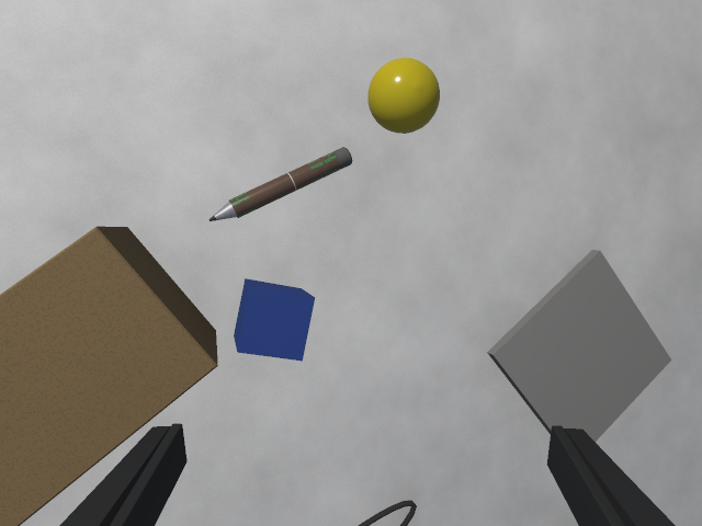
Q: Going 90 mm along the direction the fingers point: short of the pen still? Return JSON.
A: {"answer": true}
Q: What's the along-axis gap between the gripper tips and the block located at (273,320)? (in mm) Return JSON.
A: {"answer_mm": 136}
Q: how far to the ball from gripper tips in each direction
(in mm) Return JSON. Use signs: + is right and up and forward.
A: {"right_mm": 20, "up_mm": 75, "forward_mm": 182}
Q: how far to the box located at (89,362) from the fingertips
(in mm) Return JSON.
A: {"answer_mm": 134}
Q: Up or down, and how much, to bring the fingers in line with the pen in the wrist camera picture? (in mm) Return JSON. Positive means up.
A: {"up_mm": 29}
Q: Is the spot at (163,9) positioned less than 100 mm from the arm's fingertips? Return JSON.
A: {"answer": false}
